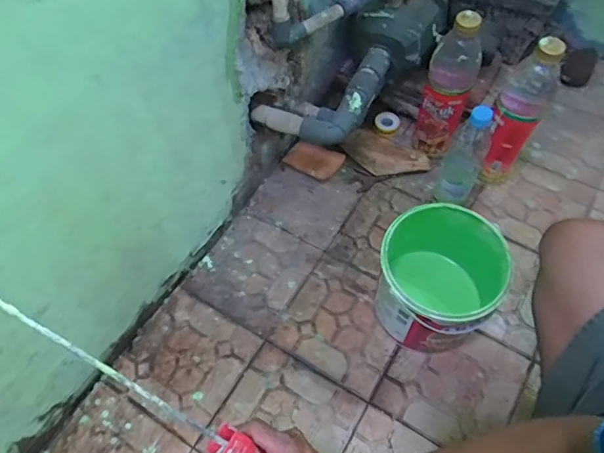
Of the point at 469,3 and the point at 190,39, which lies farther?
the point at 469,3

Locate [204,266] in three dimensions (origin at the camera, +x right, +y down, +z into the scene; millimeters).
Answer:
(-186, 76, 891)

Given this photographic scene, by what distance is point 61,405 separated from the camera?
2.398 feet

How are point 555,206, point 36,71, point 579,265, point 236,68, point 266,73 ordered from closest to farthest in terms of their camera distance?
point 36,71
point 579,265
point 236,68
point 266,73
point 555,206

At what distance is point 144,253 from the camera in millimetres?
740

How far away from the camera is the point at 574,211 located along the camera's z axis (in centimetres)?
93.7

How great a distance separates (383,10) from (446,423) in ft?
2.391

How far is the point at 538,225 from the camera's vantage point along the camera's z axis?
0.916 meters

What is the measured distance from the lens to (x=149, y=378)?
2.540 ft

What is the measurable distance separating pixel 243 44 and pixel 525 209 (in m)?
0.630

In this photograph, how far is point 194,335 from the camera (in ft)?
2.688

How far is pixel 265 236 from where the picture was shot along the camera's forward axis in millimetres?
916

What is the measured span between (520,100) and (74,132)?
74.0 centimetres

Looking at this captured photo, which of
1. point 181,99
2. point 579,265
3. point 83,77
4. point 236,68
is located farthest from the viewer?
point 236,68

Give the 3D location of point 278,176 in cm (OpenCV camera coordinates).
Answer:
(-5.1, -10.7, 99.2)

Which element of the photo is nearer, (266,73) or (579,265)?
(579,265)

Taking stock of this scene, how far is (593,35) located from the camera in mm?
1109

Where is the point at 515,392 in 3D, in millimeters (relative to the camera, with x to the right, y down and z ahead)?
(347, 269, 760)

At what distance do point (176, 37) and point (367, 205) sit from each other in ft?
1.637

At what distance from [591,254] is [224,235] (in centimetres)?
61.7

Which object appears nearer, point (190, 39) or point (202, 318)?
point (190, 39)

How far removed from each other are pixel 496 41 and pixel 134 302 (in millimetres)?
896

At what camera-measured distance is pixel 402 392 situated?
76.1 cm
